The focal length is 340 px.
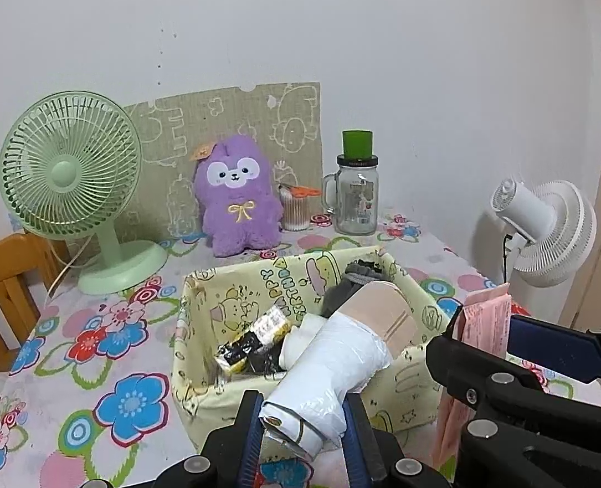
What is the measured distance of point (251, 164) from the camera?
584 mm

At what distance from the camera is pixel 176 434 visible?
0.247 m

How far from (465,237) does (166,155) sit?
761 mm

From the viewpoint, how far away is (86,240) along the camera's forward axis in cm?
61.0

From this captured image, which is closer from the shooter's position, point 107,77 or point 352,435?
point 352,435

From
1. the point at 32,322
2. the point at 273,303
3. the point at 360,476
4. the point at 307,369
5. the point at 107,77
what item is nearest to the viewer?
the point at 360,476

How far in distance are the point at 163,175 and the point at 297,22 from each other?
15.66 inches

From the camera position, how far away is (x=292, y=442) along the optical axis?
0.097 meters

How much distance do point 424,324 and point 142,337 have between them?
324 millimetres

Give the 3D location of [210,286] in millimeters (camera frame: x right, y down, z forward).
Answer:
(-84, 38, 311)

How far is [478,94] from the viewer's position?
712 millimetres

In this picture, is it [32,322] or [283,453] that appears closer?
[283,453]

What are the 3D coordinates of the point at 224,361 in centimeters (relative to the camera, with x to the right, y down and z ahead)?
(-6.5, 9.7, 26.8)

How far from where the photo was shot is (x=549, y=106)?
77.1 cm

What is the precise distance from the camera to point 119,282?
19.25 inches

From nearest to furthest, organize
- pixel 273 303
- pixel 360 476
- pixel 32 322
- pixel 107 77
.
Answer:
pixel 360 476, pixel 273 303, pixel 107 77, pixel 32 322

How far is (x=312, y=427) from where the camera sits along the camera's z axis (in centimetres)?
9.4

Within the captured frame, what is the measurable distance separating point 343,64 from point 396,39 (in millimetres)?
143

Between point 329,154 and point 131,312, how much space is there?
1.582 ft

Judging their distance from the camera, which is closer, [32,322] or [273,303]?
[273,303]

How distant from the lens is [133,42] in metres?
0.501

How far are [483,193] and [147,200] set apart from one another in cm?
81.8

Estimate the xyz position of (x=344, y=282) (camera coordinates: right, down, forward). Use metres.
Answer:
(0.040, 0.034, 0.308)
